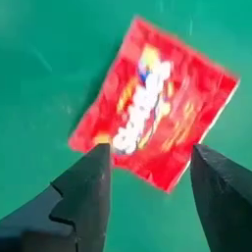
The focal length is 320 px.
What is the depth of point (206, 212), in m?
0.091
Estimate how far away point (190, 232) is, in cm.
22.8
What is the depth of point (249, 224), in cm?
6.8
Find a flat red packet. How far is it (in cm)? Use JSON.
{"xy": [152, 117], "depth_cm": 19.2}
